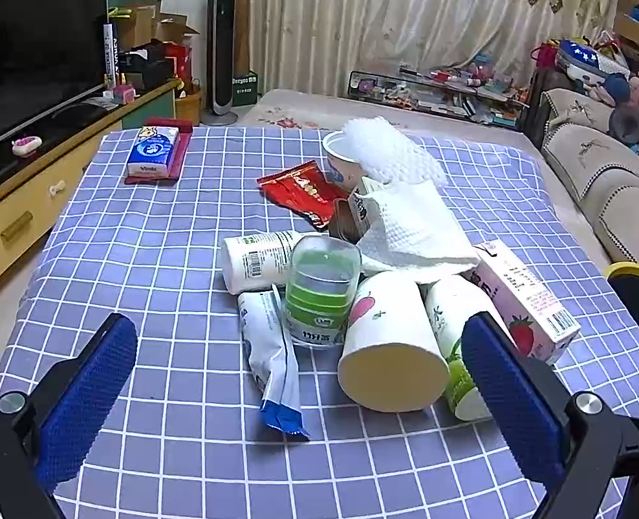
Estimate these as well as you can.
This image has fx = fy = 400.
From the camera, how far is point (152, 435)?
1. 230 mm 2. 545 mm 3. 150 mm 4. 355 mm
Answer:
1. 230 mm
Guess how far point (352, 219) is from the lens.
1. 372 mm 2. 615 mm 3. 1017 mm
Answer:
1. 372 mm
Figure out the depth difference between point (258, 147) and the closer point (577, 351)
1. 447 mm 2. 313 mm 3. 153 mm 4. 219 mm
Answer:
4. 219 mm
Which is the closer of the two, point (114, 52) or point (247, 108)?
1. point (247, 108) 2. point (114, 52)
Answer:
2. point (114, 52)
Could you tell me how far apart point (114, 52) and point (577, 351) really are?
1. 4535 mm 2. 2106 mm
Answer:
2. 2106 mm
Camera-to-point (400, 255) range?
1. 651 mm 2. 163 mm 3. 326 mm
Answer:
3. 326 mm
